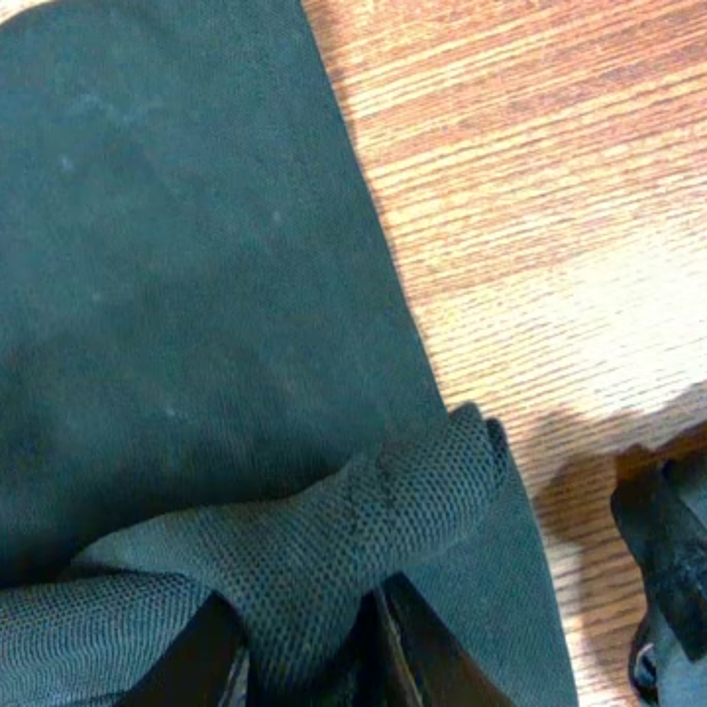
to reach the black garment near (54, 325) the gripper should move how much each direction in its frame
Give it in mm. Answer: 76 millimeters left, 2 millimeters up, 97 millimeters forward.
